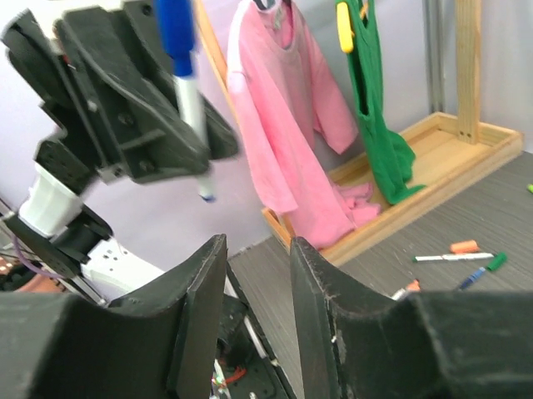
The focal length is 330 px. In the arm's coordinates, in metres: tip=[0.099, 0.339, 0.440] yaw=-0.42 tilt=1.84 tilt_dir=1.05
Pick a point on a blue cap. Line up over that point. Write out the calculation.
Blue cap: pixel (171, 20)
Going straight down, the gripper lands: below the image
Gap right in the image: about -0.001 m
Gap up in the image: about 0.029 m
Image right, in the arm's axes = (cos(yaw), sin(yaw)) = (cos(-0.42), sin(-0.42)) = (0.913, -0.408)
Image up, in the arm's axes = (-sin(yaw), cos(yaw)) = (0.408, 0.913)
Move = gap right * image right + gap up * image up = -0.001 * (0.913, -0.408) + 0.029 * (0.408, 0.913) = (0.011, 0.027) m
Target = tip + move = (0.099, 0.339) + (0.011, 0.027) = (0.110, 0.366) m
Distance to move = sqrt(0.011^2 + 0.027^2) = 0.029 m
Lined up already (within 0.02 m)? 0.029 >= 0.02, so no
